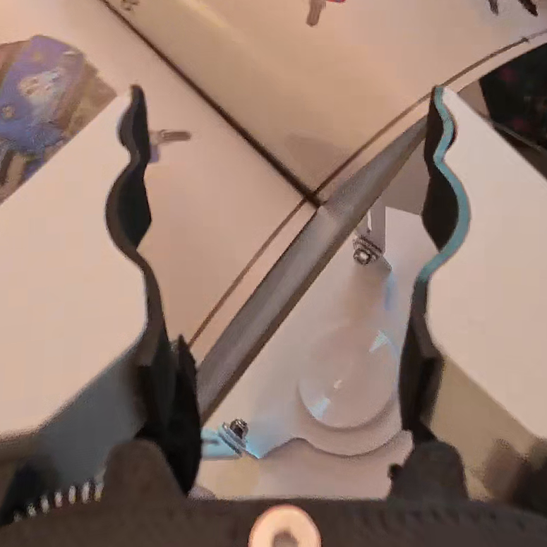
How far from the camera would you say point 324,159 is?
172 millimetres

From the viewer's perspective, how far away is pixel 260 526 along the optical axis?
0.057 metres

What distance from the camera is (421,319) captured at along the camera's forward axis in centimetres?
7.7

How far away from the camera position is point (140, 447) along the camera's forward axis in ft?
0.214

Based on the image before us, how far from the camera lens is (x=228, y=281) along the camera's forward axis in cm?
16.0

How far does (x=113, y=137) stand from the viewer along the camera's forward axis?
0.357ft

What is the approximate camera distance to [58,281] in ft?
0.271

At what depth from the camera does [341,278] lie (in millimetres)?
387
